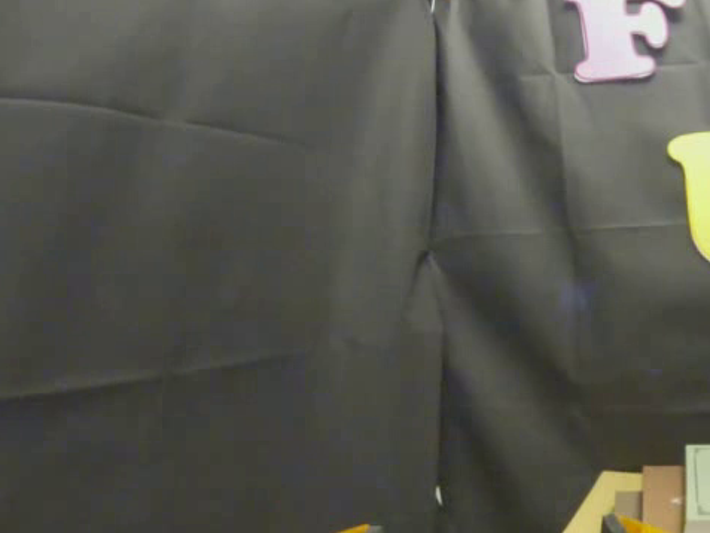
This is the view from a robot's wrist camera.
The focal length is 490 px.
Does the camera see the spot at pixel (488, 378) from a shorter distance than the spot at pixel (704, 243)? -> no
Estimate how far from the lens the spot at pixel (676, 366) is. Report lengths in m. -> approximately 0.669 meters
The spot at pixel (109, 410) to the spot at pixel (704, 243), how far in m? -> approximately 0.939 meters
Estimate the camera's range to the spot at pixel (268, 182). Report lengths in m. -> approximately 0.696 meters
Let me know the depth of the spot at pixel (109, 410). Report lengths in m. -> approximately 0.493 meters
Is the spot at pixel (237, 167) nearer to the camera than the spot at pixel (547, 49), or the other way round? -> the spot at pixel (237, 167)
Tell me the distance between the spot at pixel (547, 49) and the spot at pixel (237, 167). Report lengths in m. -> approximately 0.728 meters
